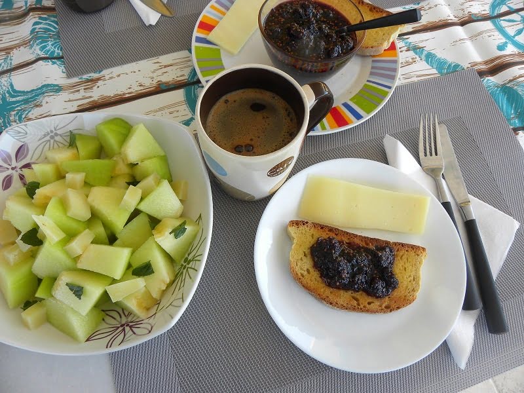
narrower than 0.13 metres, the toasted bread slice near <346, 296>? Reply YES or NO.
YES.

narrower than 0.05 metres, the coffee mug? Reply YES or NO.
NO.

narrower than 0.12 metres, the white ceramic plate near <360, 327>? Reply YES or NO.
NO.

